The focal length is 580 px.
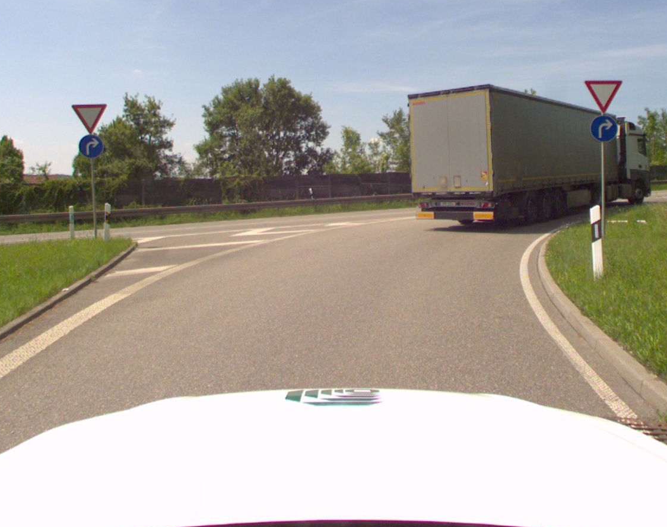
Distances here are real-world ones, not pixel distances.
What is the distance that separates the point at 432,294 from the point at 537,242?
22.2 feet

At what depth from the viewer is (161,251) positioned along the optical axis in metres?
13.1

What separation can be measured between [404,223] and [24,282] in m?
13.9

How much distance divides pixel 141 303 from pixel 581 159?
61.8 feet

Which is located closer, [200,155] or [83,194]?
[83,194]

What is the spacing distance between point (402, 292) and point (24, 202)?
2146 centimetres

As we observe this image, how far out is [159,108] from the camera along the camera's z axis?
37.7 meters

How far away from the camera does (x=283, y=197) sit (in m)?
30.3

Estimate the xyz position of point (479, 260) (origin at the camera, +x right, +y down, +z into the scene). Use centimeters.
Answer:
(263, -7, 1051)

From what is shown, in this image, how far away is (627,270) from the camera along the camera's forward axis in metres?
8.18

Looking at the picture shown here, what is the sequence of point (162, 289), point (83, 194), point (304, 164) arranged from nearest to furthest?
1. point (162, 289)
2. point (83, 194)
3. point (304, 164)

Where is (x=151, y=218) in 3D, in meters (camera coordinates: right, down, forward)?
(-8.23, -2.04, 25.84)

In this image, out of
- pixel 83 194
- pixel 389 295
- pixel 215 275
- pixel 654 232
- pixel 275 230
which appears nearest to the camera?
pixel 389 295

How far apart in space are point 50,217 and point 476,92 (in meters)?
17.9

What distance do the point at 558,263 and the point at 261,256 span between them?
18.6 ft

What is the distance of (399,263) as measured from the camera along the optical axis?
10463 millimetres

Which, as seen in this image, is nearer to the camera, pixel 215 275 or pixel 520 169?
pixel 215 275

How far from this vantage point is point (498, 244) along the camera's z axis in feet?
42.8

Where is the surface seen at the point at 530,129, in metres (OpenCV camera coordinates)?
(6.00, -4.03, 17.18)

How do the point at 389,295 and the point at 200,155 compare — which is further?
the point at 200,155

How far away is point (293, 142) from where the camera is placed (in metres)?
43.3

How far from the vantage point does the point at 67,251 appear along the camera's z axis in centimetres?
1138

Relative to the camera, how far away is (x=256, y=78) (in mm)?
39856
